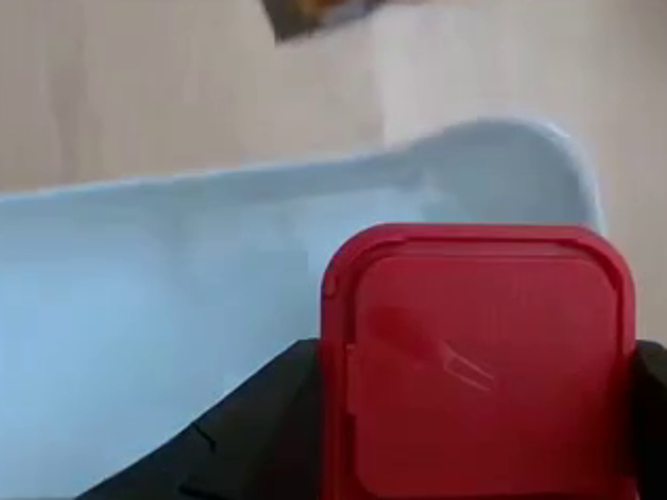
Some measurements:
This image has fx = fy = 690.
(1) For this image, is the tin at (478,420) less than 4.3 centimetres away from the camera?
Solution: No.
(2) What's the depth to the spot at pixel (271,209)? Round it. Say it as you would aloud.
Solution: Twenty-three centimetres.
(3) Could you estimate how far the spot at pixel (286,385) is from the camera? Round it. Say it as you would aloud.
Solution: Nine centimetres.
(4) Is the spot at pixel (290,17) further away from the camera than the spot at pixel (528,444)?
Solution: Yes.
(5) Where along the depth axis is the spot at pixel (201,273), counting from the camera? Round it. Say it as you would aloud.
Solution: Twenty-three centimetres.
